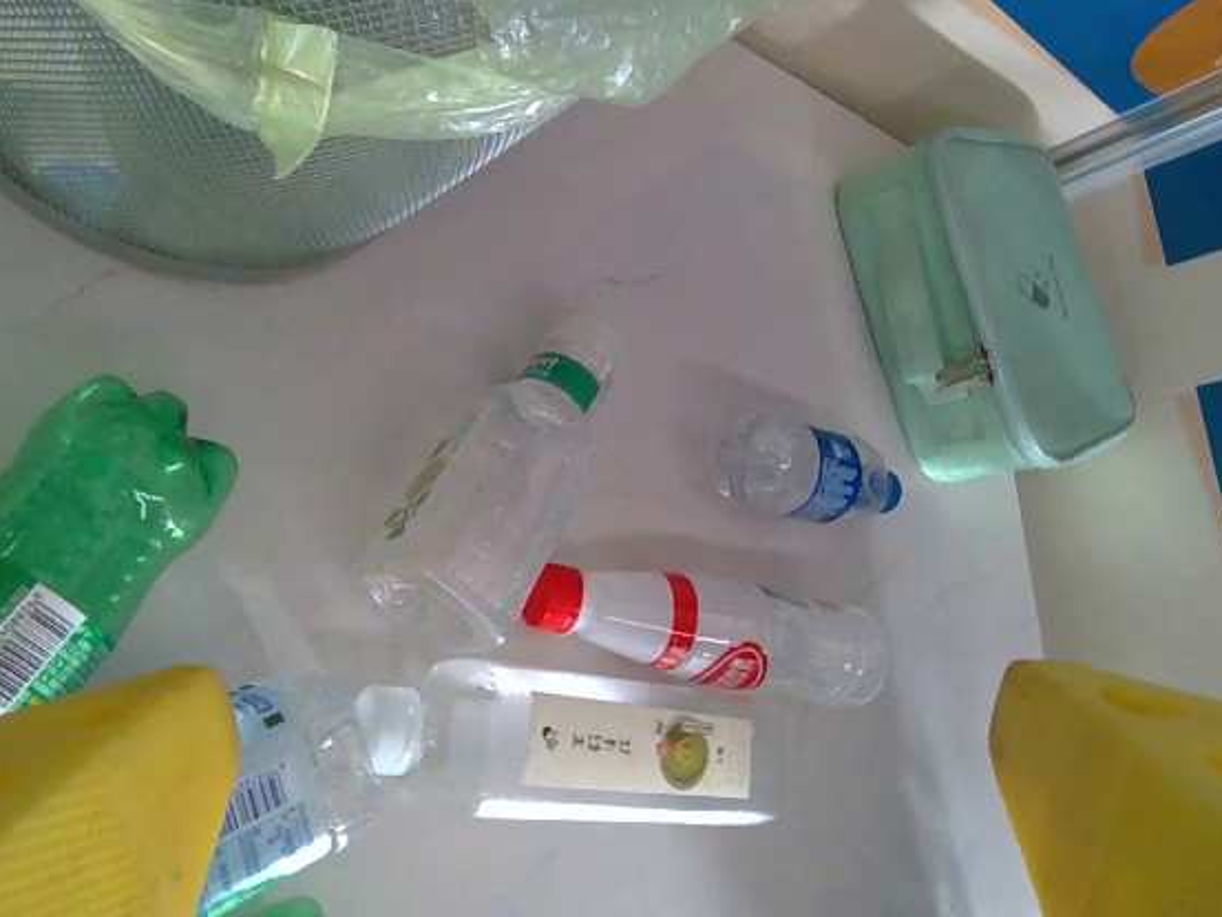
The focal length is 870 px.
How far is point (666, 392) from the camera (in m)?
0.500
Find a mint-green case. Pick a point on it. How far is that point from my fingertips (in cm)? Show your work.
Where the fingertips would meet: pixel (612, 708), depth ≈ 9.4 cm
Mint-green case: pixel (1002, 365), depth ≈ 58.5 cm
Forward = object depth - fingertip depth = 58.5 - 9.4 = 49.1 cm
Right of the fingertips ≈ 27.2 cm
Down from the fingertips ≈ -4.8 cm
Straight-line distance = √(forward² + right² + down²) = √(49.1² + 27.2² + (-4.8)²) = 56.3 cm
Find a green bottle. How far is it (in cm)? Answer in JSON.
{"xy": [25, 586], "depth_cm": 23.6}
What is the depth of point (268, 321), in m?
0.362
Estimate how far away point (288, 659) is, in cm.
33.2
